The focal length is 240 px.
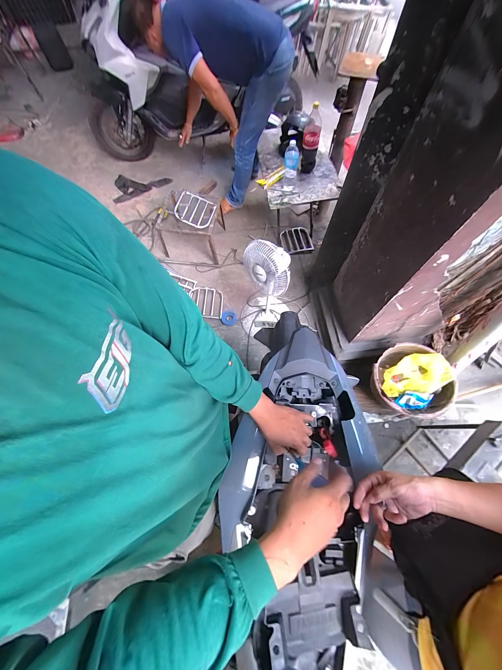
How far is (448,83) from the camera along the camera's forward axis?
2.052 feet

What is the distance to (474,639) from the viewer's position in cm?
39.3

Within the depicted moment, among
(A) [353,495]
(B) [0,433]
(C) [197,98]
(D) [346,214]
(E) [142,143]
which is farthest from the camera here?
(E) [142,143]

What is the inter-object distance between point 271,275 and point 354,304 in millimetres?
493

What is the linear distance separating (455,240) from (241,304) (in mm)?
1199

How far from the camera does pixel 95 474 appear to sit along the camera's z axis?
8.25 inches

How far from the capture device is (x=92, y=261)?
221 mm

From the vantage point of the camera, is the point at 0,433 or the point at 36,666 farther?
the point at 36,666

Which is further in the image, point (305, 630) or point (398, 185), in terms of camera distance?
point (398, 185)

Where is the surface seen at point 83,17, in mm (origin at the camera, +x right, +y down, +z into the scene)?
(-1026, -1949, 1496)

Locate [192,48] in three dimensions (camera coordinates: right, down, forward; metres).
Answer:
(-0.301, -1.486, 1.265)

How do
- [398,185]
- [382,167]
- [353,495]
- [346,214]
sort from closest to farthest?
1. [353,495]
2. [398,185]
3. [382,167]
4. [346,214]

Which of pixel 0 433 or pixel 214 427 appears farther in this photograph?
pixel 214 427

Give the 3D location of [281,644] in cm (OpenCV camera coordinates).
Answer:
(5.8, 58.2, 45.8)

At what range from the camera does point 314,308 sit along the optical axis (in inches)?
64.44

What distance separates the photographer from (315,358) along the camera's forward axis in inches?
23.05

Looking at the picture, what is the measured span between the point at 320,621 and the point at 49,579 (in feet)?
1.969

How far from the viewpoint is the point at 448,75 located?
61.6 centimetres

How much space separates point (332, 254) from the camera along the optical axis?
148.7cm

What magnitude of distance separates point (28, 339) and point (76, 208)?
0.402ft

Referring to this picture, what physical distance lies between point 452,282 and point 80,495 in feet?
3.832

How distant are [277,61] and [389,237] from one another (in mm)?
1113

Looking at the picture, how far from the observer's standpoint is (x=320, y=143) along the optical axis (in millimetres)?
1649
